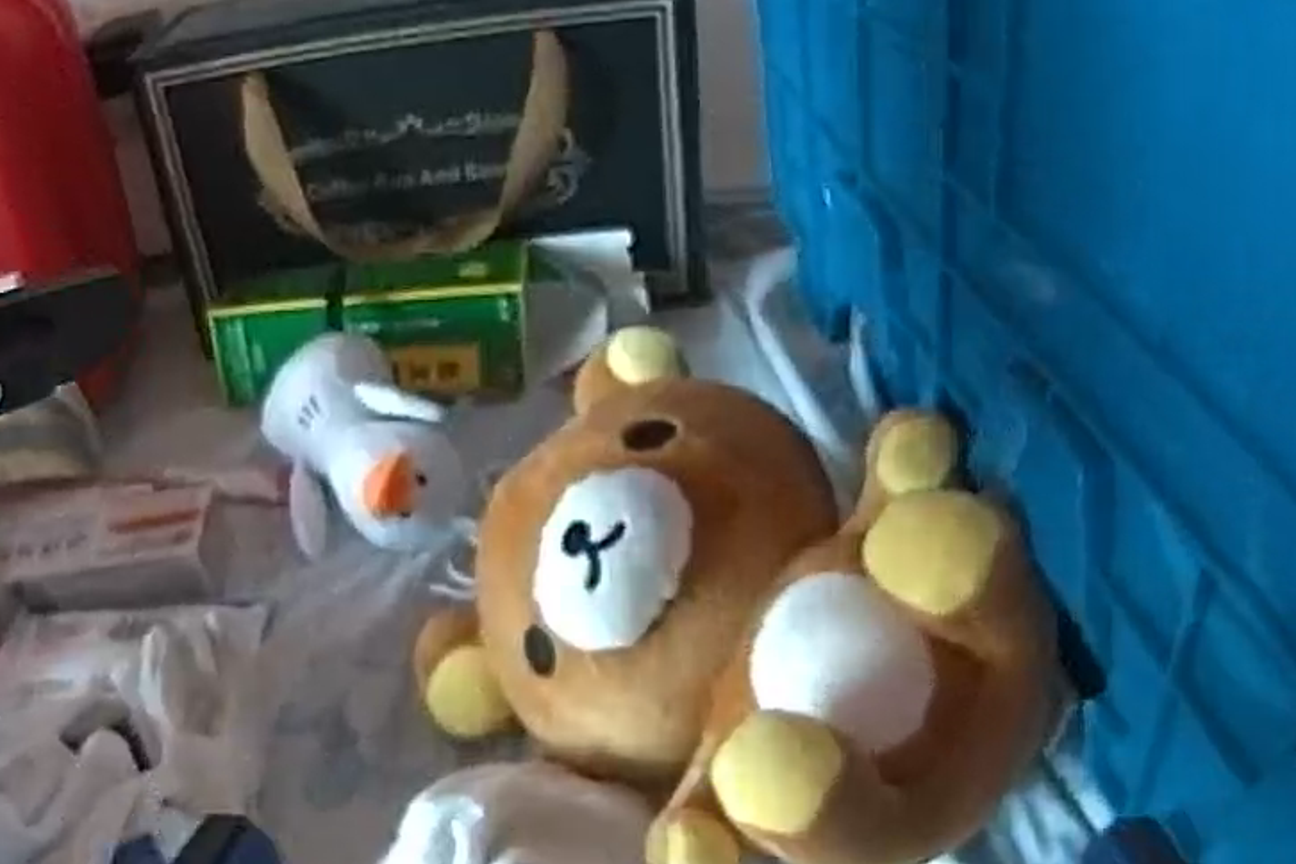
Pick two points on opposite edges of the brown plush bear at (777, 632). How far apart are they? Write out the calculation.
Physical span ~ 15.9 cm
Endpoints: (524, 459), (1005, 789)
Apparent span = sqrt((1005 - 524)**2 + (789 - 459)**2) = 583 px
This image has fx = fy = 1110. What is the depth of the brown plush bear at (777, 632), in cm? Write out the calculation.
Depth = focal length * physical span / apparent span = 1110 * 15.9 / 583 = 30.3 cm
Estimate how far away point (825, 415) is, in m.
0.455
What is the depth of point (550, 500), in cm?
29.6
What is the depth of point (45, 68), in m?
0.414
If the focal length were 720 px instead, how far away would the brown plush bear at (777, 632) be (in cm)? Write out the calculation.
Depth = focal length * physical span / apparent span = 720 * 15.9 / 583 = 19.6 cm
